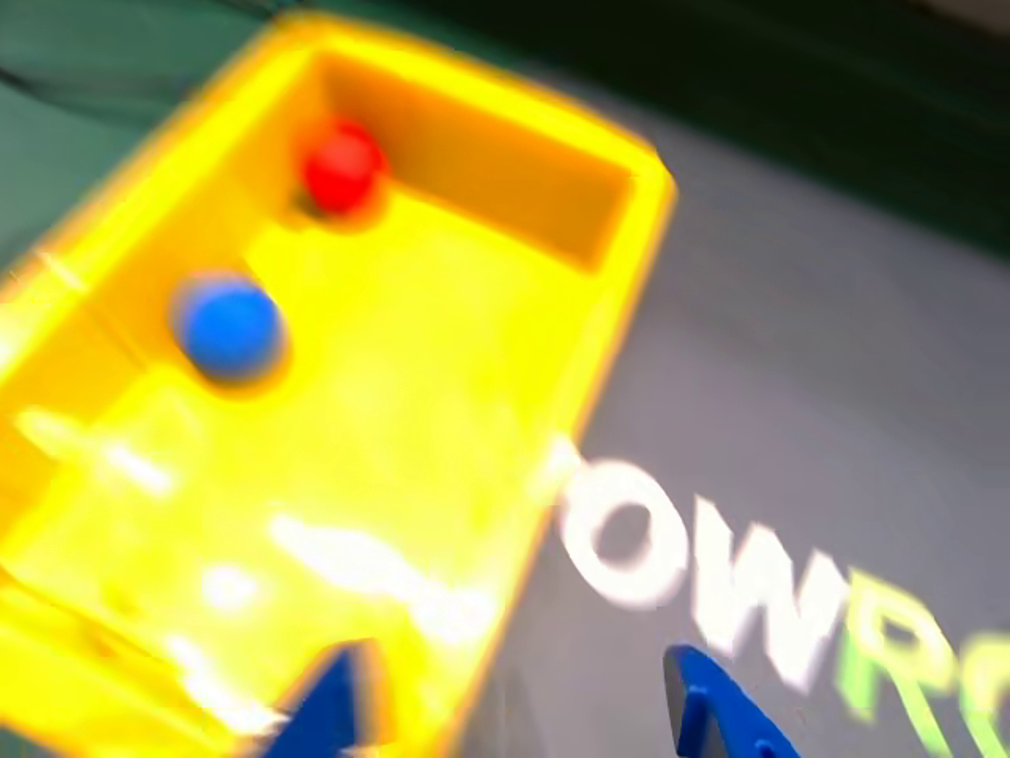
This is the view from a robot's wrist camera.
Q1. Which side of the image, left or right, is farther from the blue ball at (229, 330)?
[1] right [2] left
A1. [1] right

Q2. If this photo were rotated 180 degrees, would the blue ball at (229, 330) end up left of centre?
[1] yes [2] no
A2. [2] no

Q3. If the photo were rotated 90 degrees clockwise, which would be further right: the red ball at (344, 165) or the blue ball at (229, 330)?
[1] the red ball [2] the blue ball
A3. [1] the red ball

